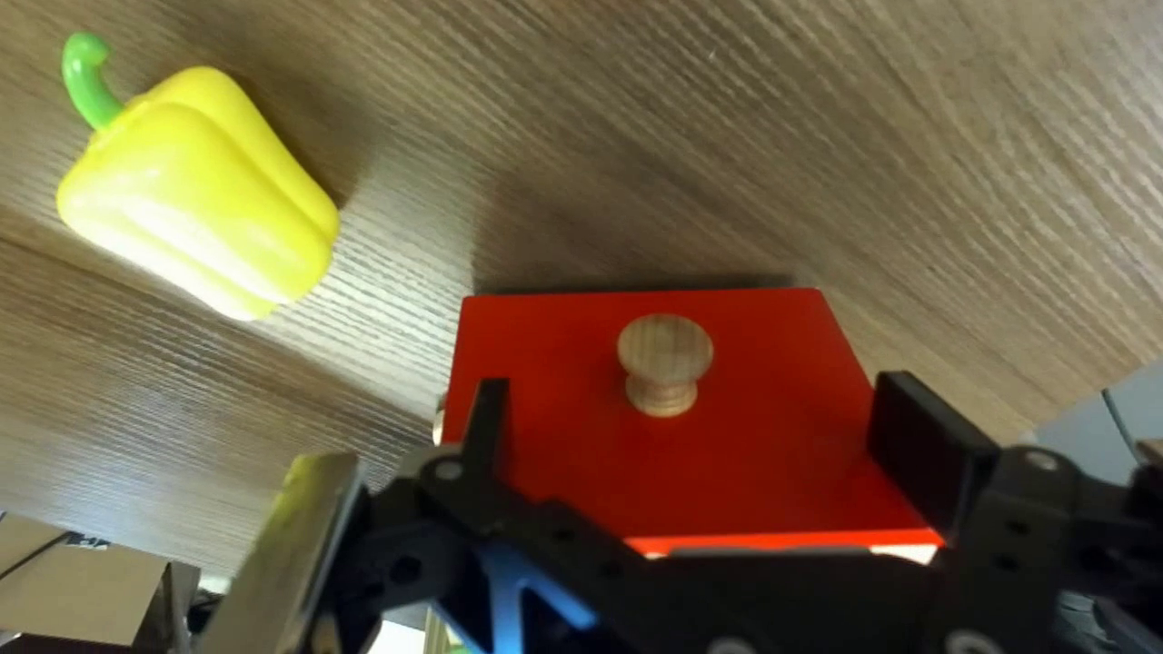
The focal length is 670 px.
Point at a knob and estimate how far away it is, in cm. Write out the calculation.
Location: (665, 359)
Endpoints: (665, 313), (665, 418)
Size in the image = 418 − 313 = 105 px
Actual size ≈ 2.7 cm
Depth = focal length × actual size ÷ size in the image = 670 × 2.7 ÷ 105 = 17.2 cm
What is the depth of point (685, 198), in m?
0.208
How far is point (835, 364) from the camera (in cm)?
18.8
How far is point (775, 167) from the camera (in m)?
0.202
